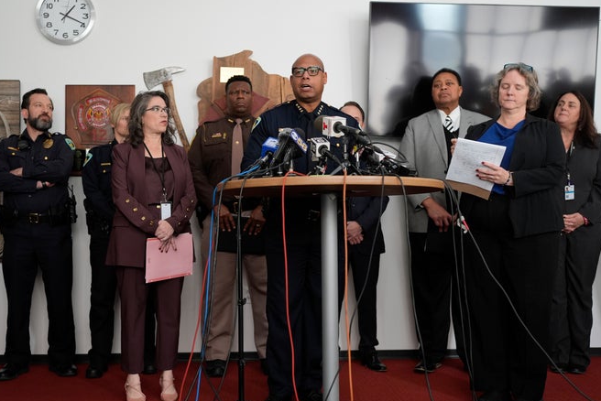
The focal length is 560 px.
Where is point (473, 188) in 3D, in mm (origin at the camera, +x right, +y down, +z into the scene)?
(794, -57, 2587)

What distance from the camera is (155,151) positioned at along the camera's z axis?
2.99 m

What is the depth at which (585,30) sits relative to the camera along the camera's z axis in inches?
158

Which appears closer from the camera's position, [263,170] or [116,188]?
[263,170]

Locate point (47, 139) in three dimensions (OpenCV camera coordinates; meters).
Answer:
(-1.62, -0.39, 3.55)

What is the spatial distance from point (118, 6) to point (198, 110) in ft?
2.98

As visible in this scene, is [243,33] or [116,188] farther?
[243,33]

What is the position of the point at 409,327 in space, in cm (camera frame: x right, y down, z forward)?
(77, 90, 396)

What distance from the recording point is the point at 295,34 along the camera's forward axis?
395cm

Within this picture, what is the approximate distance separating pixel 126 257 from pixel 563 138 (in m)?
2.84

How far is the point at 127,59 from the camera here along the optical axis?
3.88m

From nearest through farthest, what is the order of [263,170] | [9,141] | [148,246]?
[263,170] < [148,246] < [9,141]

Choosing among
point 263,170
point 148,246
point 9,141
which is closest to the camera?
point 263,170

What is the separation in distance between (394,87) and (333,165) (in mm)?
1317

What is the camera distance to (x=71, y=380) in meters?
3.31

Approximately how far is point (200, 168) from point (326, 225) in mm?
1743

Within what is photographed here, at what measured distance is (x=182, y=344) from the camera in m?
3.88

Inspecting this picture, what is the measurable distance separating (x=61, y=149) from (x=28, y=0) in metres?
1.18

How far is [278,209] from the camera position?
2.58 meters

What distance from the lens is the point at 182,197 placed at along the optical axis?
303 centimetres

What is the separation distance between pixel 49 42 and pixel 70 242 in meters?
1.42

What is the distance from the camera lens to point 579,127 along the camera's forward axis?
12.1 ft

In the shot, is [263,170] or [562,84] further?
[562,84]
